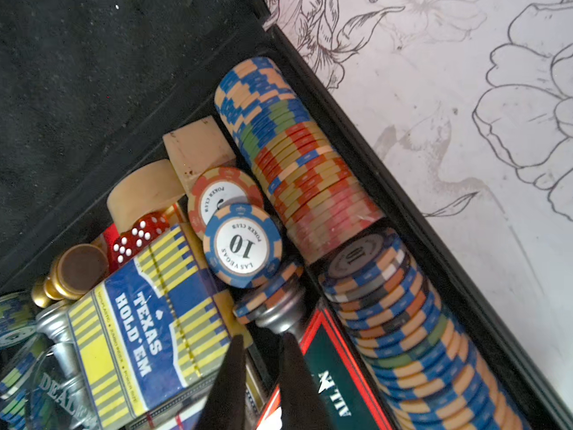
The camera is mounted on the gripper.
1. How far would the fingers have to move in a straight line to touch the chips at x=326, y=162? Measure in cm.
7.3 cm
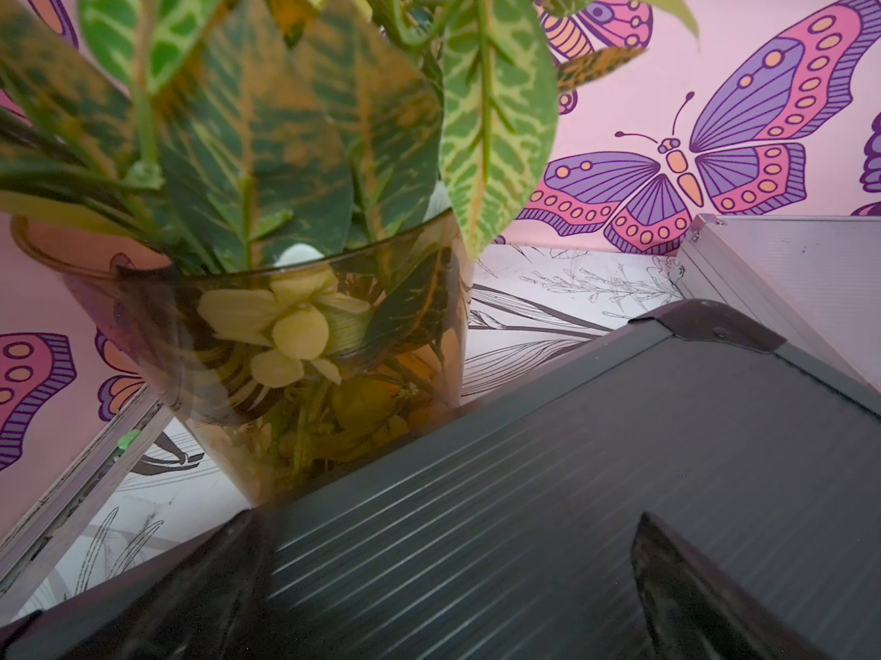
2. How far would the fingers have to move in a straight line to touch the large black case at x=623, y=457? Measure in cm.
6.7 cm
